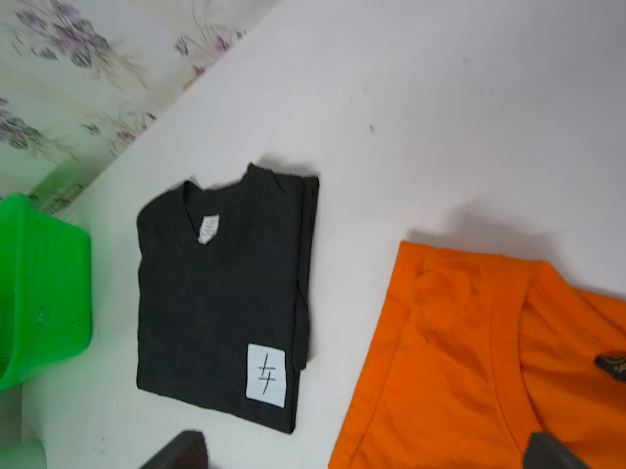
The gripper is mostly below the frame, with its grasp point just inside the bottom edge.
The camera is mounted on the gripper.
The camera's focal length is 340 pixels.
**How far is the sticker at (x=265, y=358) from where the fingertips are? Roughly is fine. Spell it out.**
Twenty-six centimetres.

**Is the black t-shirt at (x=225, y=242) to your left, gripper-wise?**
Yep.

